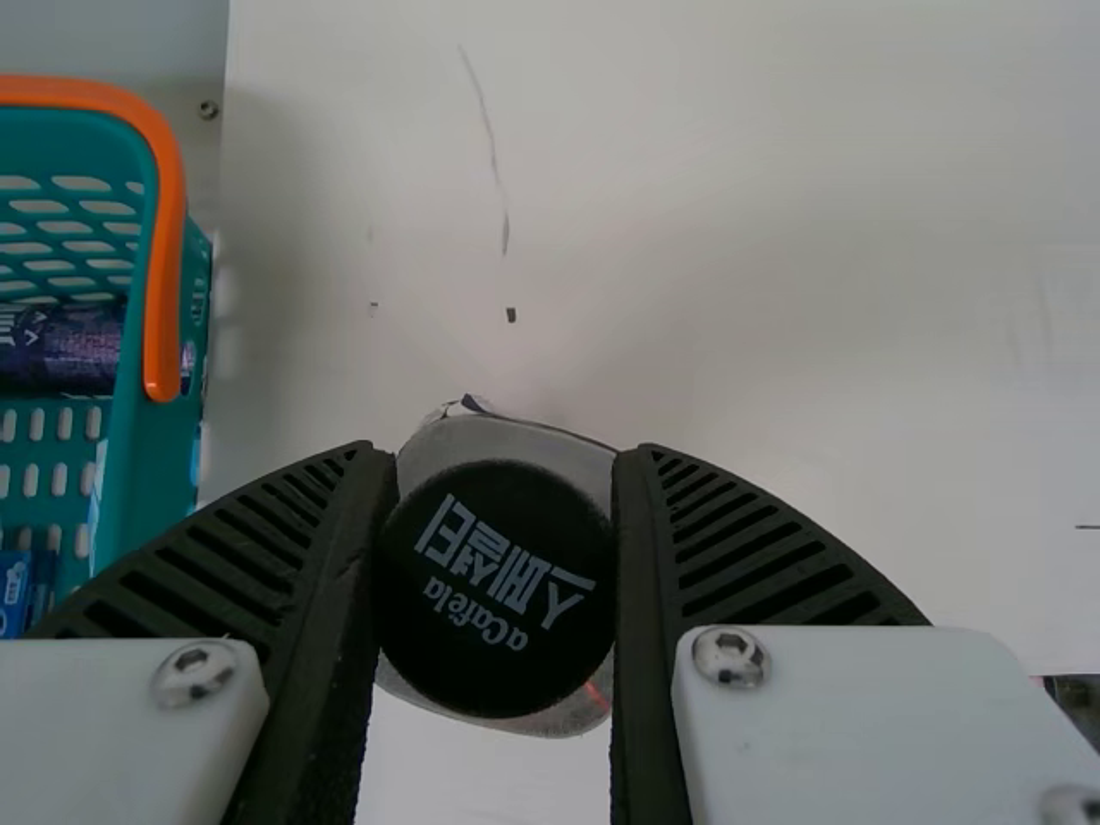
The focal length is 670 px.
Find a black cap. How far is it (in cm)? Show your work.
Location: (494, 562)
Edges: (494, 463), (494, 715)
Span in pixels = 715 - 463 = 252 px
Real span ≈ 3.8 cm
Distance from the camera = focal length · real span / span in pixels = 670 · 3.8 / 252 = 10.1 cm
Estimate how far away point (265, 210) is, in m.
0.30
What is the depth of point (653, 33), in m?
0.31
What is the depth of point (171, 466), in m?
0.24
